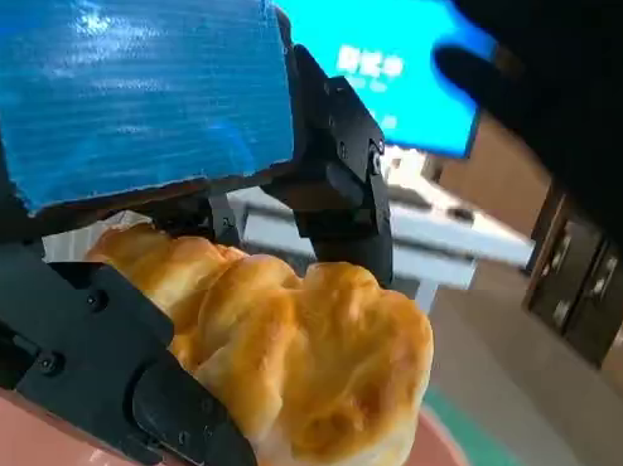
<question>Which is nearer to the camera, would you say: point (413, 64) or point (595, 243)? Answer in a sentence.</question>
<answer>Point (413, 64) is the nearer one.</answer>
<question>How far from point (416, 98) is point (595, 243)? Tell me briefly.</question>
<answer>205.7 centimetres</answer>
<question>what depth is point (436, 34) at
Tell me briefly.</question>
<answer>Maybe 114.8 centimetres.</answer>
